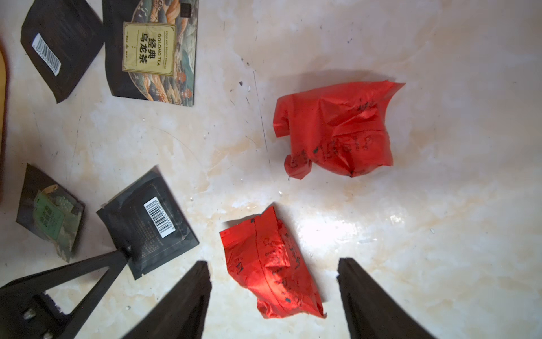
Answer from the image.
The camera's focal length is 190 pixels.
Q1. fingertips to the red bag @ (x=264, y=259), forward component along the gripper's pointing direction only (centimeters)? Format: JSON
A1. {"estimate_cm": 3.6}

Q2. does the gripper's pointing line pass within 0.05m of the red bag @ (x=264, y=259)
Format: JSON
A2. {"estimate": true}

